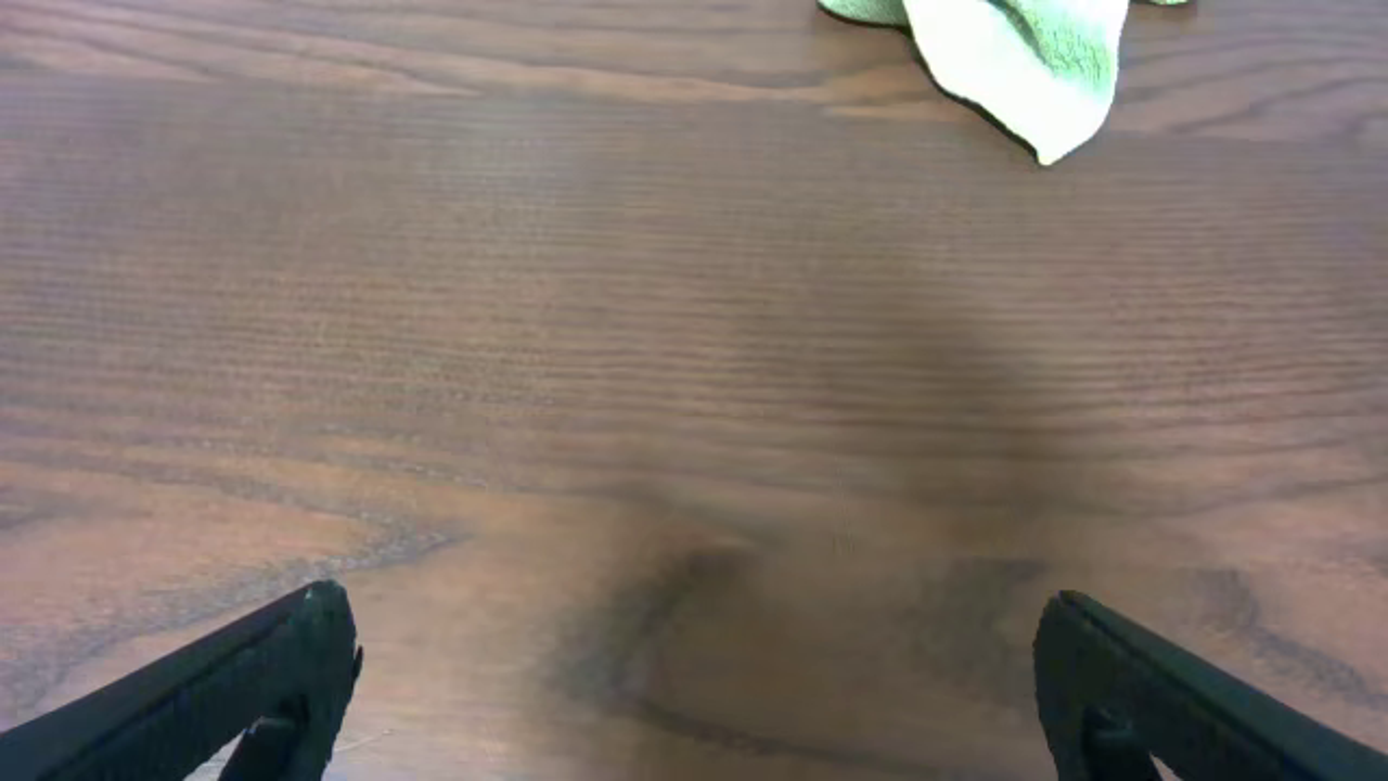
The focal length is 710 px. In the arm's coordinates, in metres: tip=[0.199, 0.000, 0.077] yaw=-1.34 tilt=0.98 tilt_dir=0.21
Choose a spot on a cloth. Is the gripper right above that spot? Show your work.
Cloth: at (1020, 55)
Going straight down, the gripper lands at: (680, 722)
Error right in the image: about 0.132 m
Error up in the image: about 0.240 m
Image right, in the arm's axes = (cos(yaw), sin(yaw)) = (cos(-1.34), sin(-1.34)) = (0.229, -0.973)
Image up, in the arm's axes = (-sin(yaw), cos(yaw)) = (0.973, 0.229)
Move = error right * image right + error up * image up = 0.132 * (0.229, -0.973) + 0.240 * (0.973, 0.229) = (0.264, -0.073) m
New position = tip + move = (0.199, 0.000) + (0.264, -0.073) = (0.463, -0.073) m
Length of the move = sqrt(0.264^2 + (-0.073)^2) = 0.274 m
Lined up (within 0.02 m)? 0.274 >= 0.02, so no
